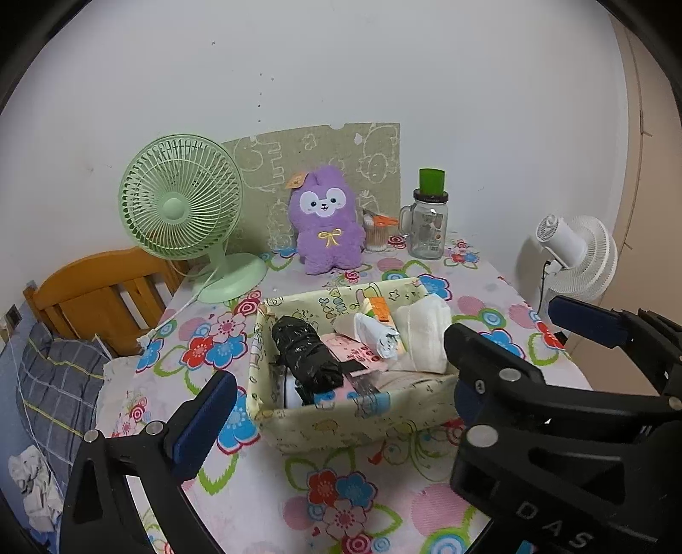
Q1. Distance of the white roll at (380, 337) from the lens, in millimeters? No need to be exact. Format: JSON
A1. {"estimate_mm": 230}

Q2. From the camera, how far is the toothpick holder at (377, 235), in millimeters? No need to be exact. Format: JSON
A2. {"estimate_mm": 557}

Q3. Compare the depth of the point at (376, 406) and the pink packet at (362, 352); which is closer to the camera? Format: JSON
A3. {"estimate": "point at (376, 406)"}

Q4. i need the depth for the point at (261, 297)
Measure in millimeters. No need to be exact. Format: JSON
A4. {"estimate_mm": 474}

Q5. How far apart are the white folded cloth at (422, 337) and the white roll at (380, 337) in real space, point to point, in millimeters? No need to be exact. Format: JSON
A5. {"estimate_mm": 42}

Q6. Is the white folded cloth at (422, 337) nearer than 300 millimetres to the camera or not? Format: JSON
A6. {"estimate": true}

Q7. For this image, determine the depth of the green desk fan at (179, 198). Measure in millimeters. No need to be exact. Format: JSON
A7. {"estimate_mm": 310}

